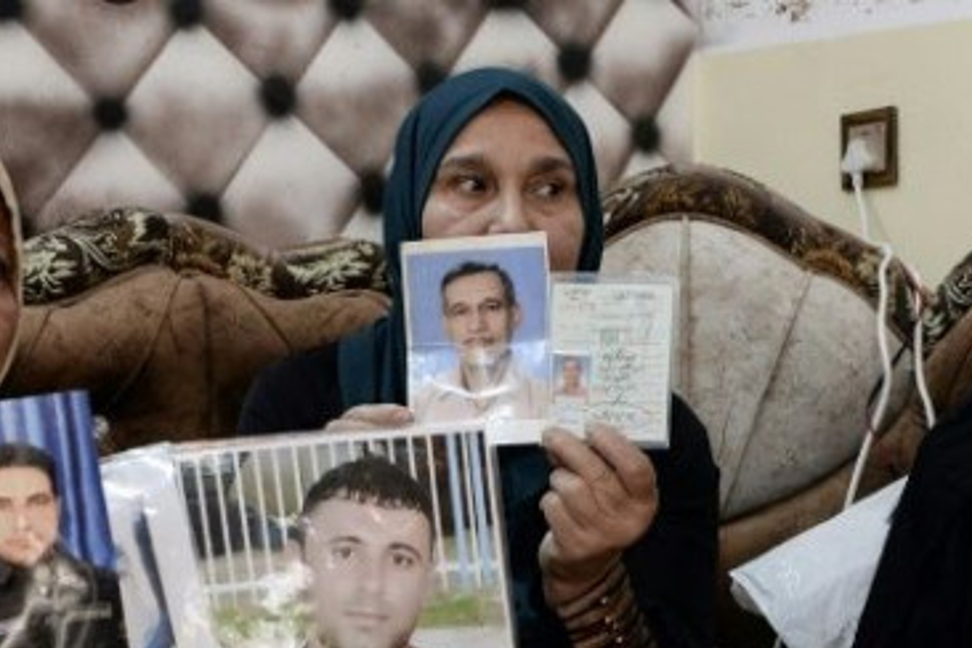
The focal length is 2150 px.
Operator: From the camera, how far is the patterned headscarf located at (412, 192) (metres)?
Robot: 1.658
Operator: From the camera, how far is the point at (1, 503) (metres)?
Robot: 1.216
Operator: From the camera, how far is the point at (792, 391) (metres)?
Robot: 2.112
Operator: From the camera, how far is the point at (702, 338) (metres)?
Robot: 2.118
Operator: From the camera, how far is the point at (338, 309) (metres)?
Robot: 1.980
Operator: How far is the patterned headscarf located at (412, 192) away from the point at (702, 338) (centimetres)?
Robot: 52.4
